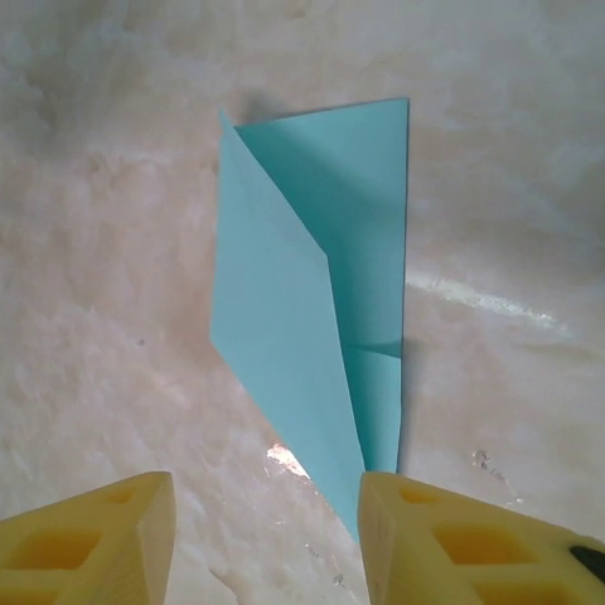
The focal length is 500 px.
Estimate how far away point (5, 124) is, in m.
0.347
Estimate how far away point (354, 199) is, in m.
0.205
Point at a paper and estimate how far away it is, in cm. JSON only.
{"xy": [313, 183], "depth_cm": 21.5}
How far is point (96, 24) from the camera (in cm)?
29.4
